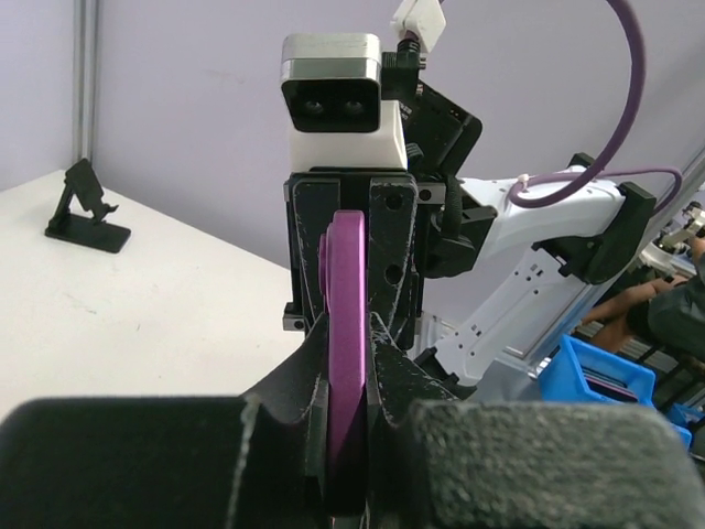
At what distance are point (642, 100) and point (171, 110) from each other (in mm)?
792

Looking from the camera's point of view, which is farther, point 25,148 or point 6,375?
point 25,148

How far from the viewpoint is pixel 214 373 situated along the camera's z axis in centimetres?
60.6

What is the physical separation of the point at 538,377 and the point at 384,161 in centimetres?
79.5

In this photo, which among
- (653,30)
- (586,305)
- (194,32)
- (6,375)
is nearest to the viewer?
(6,375)

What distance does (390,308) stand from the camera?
0.657ft

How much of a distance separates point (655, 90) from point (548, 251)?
348 mm

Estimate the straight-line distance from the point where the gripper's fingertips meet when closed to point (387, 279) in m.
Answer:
0.059

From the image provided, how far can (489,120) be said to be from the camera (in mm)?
690

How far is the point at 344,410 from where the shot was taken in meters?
0.088

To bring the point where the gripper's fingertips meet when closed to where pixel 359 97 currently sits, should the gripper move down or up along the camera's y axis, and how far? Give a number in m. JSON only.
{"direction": "up", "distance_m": 0.094}

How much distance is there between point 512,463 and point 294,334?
712 mm

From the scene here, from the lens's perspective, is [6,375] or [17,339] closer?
[6,375]

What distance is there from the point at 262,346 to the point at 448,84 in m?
0.505

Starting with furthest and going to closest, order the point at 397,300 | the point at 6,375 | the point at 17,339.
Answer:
the point at 17,339 > the point at 6,375 > the point at 397,300

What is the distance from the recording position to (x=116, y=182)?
89.8 centimetres

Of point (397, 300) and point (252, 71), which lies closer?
point (397, 300)

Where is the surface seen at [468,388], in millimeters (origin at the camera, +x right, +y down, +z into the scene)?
(150, 154, 570)

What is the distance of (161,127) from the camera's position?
0.820 m

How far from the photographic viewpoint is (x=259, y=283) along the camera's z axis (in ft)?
2.612

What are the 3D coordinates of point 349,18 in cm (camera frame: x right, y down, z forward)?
(-0.9, -39.6, 67.1)

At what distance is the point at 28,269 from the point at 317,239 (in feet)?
2.034

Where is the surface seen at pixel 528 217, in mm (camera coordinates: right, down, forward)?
(153, -48, 382)

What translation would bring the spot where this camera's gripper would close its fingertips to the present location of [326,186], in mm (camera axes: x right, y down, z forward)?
(-12, -57, 53)

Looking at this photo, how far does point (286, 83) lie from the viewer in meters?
0.183

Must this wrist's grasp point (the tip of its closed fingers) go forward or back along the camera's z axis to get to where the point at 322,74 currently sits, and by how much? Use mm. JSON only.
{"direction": "forward", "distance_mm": 30}

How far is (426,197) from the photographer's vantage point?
233mm
